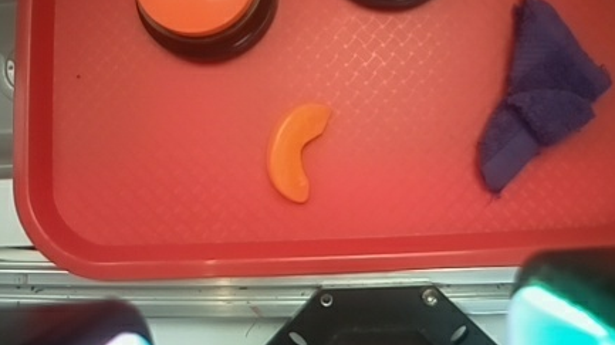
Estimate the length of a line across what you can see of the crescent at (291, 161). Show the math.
Actual size ~ 5.6 cm
Edges: (282, 194), (307, 104)
Apparent size = sqrt((307 - 282)**2 + (194 - 104)**2) = 93 px
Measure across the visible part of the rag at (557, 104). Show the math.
Actual size ~ 5.6 cm
Edges: (505, 90), (594, 114)
Apparent size = sqrt((594 - 505)**2 + (114 - 90)**2) = 92 px
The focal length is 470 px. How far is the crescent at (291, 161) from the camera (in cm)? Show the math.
Distance from the camera = focal length * actual size / apparent size = 470 * 5.6 / 93 = 28.3 cm
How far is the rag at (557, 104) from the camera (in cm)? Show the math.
Distance from the camera = focal length * actual size / apparent size = 470 * 5.6 / 92 = 28.6 cm
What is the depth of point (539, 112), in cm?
26.4
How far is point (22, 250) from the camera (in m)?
0.283
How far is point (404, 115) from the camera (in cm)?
28.7
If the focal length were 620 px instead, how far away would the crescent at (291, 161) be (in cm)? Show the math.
Distance from the camera = focal length * actual size / apparent size = 620 * 5.6 / 93 = 37.3 cm
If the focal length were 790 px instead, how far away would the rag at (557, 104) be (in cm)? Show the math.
Distance from the camera = focal length * actual size / apparent size = 790 * 5.6 / 92 = 48.1 cm
